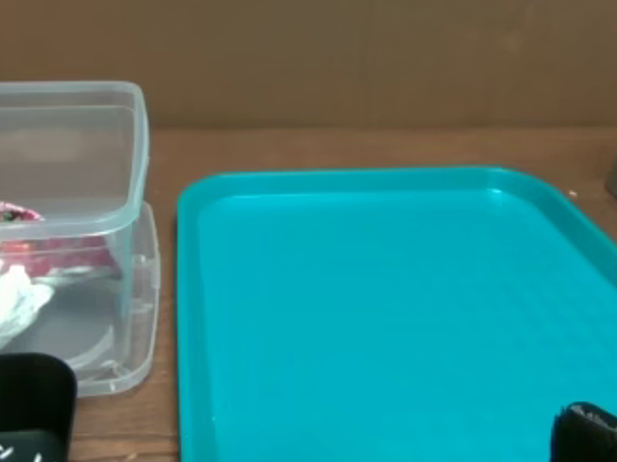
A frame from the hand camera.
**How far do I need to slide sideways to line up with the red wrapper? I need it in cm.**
9.1cm left

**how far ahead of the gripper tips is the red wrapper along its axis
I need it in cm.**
around 16.7cm

